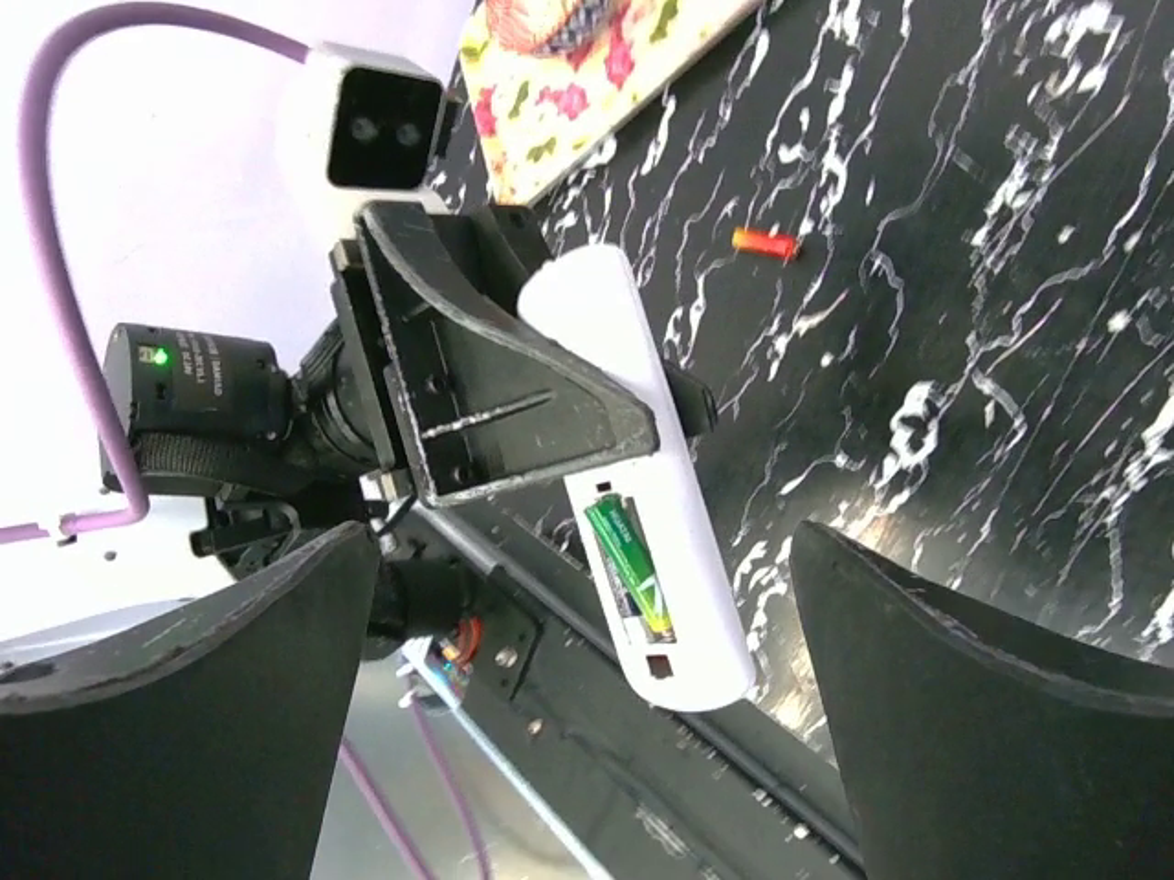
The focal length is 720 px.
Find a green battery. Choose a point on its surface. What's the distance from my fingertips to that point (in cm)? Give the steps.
Where the fingertips would meet: at (585, 541), depth ≈ 14.9 cm
Green battery: at (626, 550), depth ≈ 21.0 cm
Ahead = object depth - fingertip depth = 21.0 - 14.9 = 6.1 cm
Right of the fingertips ≈ 1.1 cm
Down from the fingertips ≈ 1.1 cm
Distance = sqrt(ahead^2 + right^2 + down^2) = sqrt(6.1^2 + 1.1^2 + 1.1^2) = 6.3 cm
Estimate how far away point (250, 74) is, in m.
0.59
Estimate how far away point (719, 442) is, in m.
0.45
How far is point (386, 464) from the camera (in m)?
0.24
